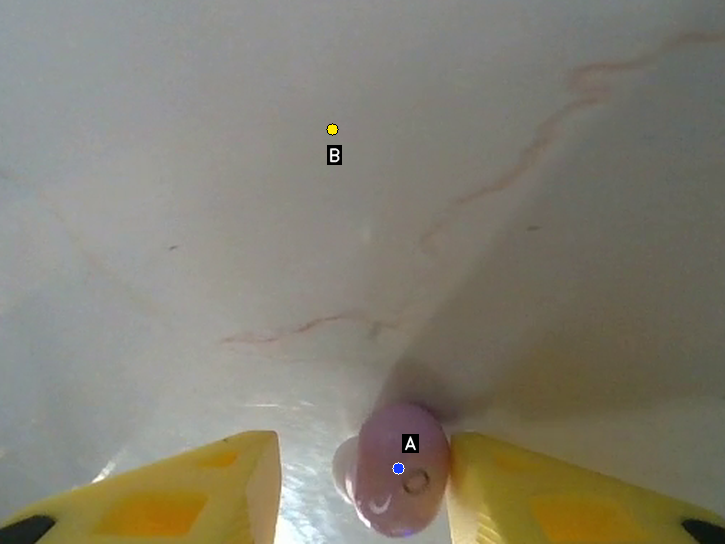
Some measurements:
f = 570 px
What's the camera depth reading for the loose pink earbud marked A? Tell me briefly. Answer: Approximately 9 cm.
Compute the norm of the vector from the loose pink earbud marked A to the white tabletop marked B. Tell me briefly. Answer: It's about 5 cm.
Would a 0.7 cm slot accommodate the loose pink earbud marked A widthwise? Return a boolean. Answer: False
